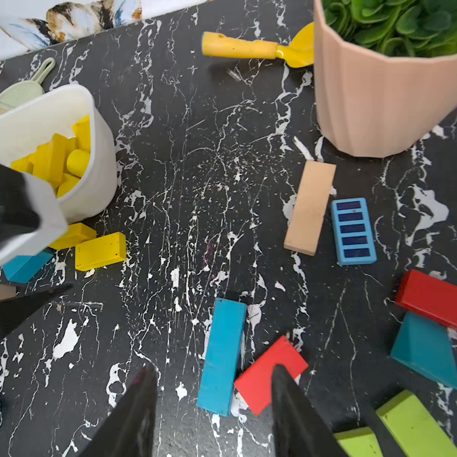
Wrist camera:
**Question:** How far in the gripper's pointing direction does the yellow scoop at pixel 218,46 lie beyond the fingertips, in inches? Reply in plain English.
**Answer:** Measured along the approach axis, the fingertips are short of the yellow scoop at pixel 218,46 by 13.3 inches.

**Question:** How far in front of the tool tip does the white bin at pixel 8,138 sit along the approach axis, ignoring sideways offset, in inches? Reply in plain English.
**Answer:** The remaining forward travel before the fingers are even with the white bin at pixel 8,138 is 12.5 inches.

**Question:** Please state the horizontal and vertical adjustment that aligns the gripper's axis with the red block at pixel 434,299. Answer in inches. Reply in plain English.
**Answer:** To center the red block at pixel 434,299 on the tool axis, the gripper moves 6.9 inches right and 1.9 inches down.

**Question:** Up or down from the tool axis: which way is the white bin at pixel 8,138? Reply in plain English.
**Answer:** In the gripper frame, pointing straight at the white bin at pixel 8,138 requires the gripper to move up.

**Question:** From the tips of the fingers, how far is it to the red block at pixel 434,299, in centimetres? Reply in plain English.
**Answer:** The straight-line distance between the gripper tips and the red block at pixel 434,299 is 20.7 centimetres.

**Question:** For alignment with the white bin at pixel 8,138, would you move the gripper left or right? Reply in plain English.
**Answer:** Relative to the gripper, the white bin at pixel 8,138 is on the left.

